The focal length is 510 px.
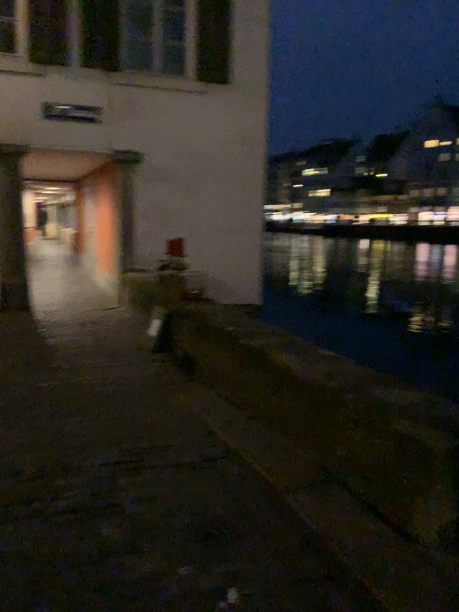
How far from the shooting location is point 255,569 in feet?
6.65

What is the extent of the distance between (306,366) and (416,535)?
46.1 inches

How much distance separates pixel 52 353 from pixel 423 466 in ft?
12.6

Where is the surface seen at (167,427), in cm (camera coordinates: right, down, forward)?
(-41, 87, 341)

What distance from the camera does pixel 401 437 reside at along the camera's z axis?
86.7 inches

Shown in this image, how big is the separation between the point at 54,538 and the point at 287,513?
105 cm

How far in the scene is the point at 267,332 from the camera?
3.82 metres

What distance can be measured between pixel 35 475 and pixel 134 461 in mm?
529

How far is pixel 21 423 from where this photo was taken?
332 cm

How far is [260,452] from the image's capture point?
9.78ft

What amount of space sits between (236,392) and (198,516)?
1.56 m

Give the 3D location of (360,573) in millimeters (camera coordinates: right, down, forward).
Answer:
(513, 1063, 1956)

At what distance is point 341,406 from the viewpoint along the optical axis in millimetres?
2621

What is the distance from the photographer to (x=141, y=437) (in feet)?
10.6

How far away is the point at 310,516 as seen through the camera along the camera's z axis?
7.65 feet

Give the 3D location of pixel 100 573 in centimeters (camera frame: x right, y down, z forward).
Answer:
(-49, 105, 193)

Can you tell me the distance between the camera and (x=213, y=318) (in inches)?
177
